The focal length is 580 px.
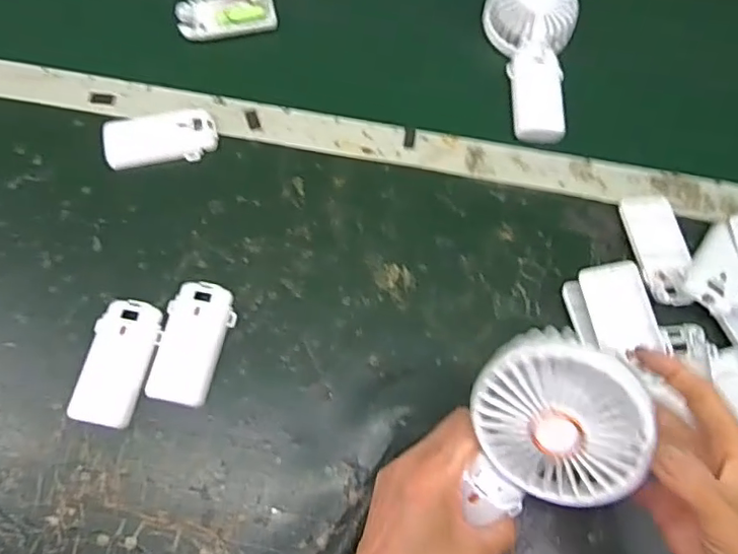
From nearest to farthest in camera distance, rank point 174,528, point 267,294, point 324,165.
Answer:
point 174,528
point 267,294
point 324,165

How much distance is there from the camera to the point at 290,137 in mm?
531

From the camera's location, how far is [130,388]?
0.43 metres

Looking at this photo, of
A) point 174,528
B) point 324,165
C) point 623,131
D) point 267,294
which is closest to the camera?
point 174,528

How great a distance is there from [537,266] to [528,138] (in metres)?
0.14

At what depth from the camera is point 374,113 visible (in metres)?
0.75

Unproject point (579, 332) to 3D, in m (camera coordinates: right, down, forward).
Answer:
(0.166, 0.043, 0.455)

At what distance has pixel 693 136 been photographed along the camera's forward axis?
0.86m

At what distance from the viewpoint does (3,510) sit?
40.2 centimetres

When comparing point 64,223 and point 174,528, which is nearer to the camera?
point 174,528

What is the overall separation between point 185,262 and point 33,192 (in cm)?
15.2

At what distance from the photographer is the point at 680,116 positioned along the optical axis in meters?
0.86

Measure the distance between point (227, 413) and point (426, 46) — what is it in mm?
521

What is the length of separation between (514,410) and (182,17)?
51.8 centimetres

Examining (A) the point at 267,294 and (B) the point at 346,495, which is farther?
(A) the point at 267,294

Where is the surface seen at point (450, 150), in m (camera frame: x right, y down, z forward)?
(0.075, -0.116, 0.530)

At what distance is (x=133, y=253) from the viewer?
480 mm

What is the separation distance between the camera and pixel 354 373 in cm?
44.5

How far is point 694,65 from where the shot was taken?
2.694 ft

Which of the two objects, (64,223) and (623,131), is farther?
(623,131)

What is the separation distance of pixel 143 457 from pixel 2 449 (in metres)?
0.10

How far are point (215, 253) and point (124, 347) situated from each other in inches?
4.08

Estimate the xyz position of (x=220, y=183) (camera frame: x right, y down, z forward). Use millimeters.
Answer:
(-131, -83, 509)
